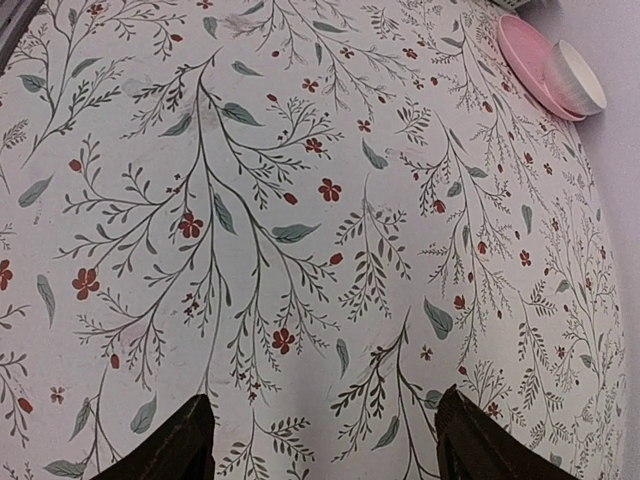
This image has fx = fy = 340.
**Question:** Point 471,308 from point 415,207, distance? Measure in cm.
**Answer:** I'd say 9.1 centimetres.

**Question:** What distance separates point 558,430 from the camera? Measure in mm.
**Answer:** Roughly 246 millimetres from the viewpoint.

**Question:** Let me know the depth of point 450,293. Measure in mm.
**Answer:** The camera is 242 millimetres from point 450,293.

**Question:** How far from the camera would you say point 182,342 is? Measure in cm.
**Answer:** 17.5 centimetres.

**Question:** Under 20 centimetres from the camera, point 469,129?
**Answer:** no

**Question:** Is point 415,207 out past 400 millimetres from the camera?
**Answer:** no

